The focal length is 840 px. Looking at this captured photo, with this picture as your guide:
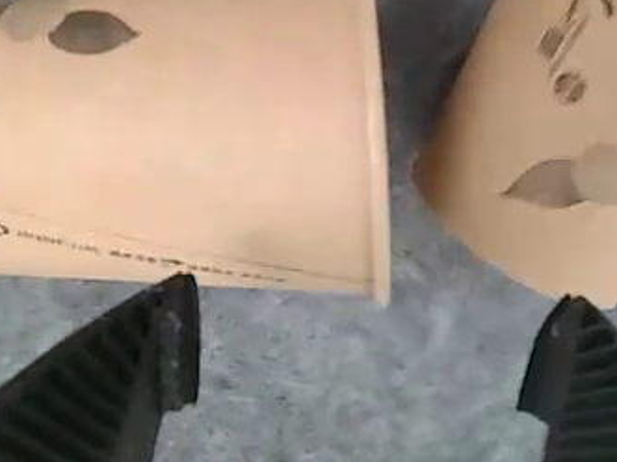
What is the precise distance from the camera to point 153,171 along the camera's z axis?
0.454 ft

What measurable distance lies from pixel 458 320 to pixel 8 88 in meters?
0.139

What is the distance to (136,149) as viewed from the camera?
137 mm

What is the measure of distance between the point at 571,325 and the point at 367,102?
0.044 meters

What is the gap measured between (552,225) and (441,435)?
4.20 inches

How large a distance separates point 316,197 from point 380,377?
0.112 metres

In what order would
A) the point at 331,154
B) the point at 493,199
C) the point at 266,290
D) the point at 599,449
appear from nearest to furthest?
the point at 599,449 → the point at 331,154 → the point at 493,199 → the point at 266,290

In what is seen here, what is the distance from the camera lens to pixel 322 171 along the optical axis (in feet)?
0.439

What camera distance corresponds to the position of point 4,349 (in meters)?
0.215

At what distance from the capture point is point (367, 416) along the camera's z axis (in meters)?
0.242

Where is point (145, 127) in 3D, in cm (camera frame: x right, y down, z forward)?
(-2.7, -1.7, 13.6)

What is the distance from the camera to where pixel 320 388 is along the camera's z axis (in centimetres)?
23.5

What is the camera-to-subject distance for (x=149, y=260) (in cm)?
15.1

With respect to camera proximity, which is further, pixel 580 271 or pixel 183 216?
pixel 580 271

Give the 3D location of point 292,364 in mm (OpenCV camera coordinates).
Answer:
(-4, 36, 231)

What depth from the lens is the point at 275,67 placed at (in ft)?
0.428

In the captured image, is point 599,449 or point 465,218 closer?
point 599,449

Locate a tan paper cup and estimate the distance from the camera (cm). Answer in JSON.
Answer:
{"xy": [132, 143], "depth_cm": 13.7}
